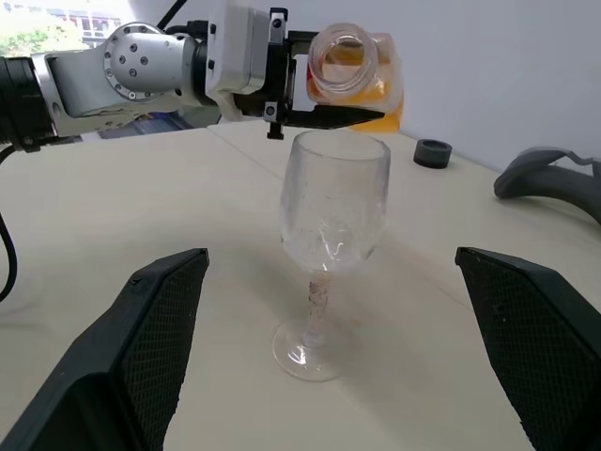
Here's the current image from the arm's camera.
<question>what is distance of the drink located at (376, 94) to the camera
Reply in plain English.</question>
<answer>From the lens, the drink located at (376, 94) is about 23.2 cm away.</answer>
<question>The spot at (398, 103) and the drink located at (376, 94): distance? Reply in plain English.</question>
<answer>The direct distance between the spot at (398, 103) and the drink located at (376, 94) works out to 2.0 cm.</answer>
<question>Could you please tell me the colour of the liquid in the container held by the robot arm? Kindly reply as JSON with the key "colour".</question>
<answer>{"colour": "orange"}</answer>
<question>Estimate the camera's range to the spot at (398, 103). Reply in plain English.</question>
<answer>From the lens, the spot at (398, 103) is about 24.3 cm away.</answer>
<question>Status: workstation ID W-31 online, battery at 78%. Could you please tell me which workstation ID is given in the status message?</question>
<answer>The workstation ID is W-31.</answer>
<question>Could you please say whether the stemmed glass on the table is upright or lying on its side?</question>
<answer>The stemmed glass is standing upright.</answer>
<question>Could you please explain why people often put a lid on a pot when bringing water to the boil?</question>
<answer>A lid keeps the heat in, so the water boils faster and uses less energy.</answer>
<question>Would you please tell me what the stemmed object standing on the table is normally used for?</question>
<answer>Drinking beverages such as wine</answer>
